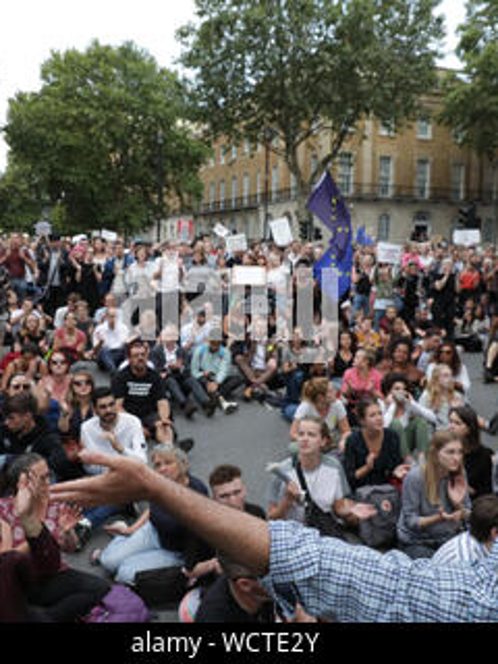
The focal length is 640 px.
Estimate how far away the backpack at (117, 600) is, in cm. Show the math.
Edge pixels: (83, 618), (150, 618)
Real span ≈ 38.8 cm
Span in the image = 150 - 83 = 67 px
Distance = focal length · real span / span in the image = 640 · 38.8 / 67 = 370.6 cm
